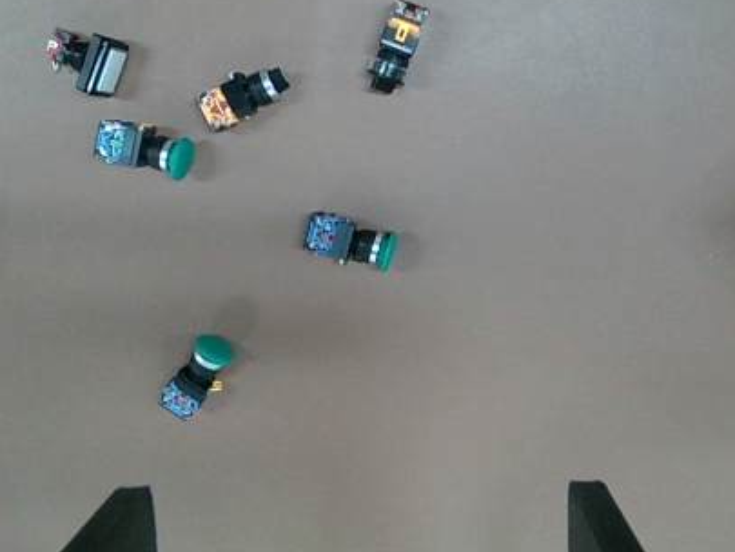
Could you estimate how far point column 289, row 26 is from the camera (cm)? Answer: Roughly 60.6 cm.
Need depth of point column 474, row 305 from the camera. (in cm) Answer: Roughly 65.1 cm.
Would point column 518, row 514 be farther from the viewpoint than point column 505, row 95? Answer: Yes.
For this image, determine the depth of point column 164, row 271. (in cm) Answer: Roughly 66.9 cm.
